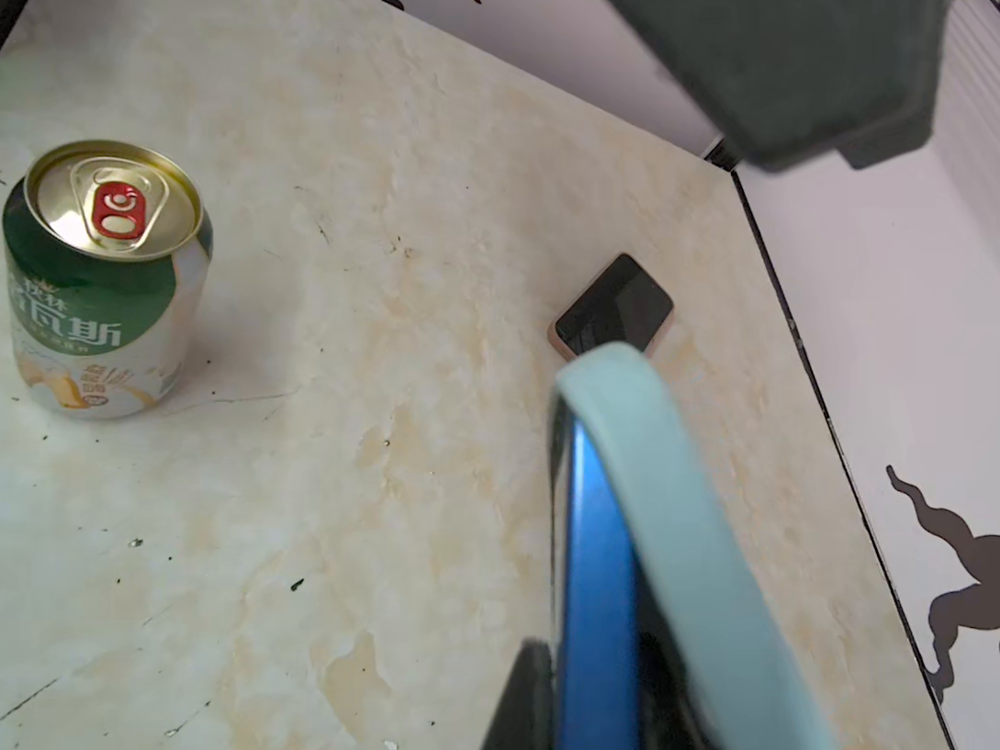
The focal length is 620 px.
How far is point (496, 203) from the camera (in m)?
0.543
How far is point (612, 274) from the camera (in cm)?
56.7
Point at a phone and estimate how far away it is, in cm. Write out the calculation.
Position in the image: (623, 307)
Opposite edges: (583, 292), (646, 354)
Size in the image = √((646 - 583)² + (354 - 292)²) = 88 px
Real size ≈ 7.4 cm
Distance = focal length × real size / size in the image = 620 × 7.4 / 88 = 52.1 cm
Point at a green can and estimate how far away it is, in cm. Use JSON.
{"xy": [102, 216], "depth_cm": 22.7}
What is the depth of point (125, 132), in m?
0.377
